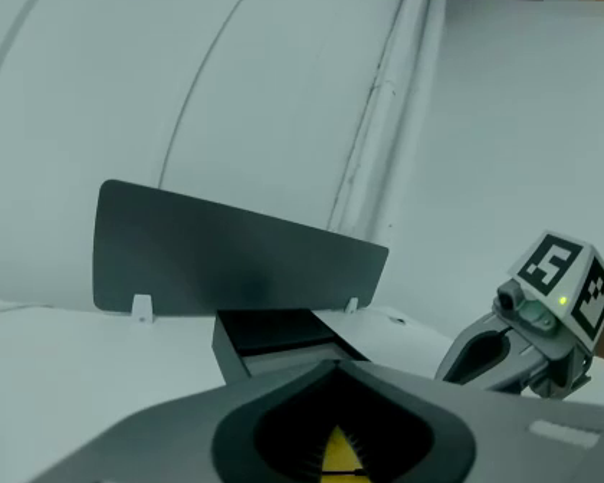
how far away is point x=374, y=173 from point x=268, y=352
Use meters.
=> My estimate is 0.732 meters.
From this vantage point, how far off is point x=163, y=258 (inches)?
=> That's 14.7 inches.
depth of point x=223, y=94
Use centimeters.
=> Its depth is about 46.1 centimeters.
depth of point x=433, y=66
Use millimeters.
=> About 754 millimeters from the camera.
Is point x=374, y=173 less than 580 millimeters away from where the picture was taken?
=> No.
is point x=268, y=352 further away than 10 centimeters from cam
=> Yes.
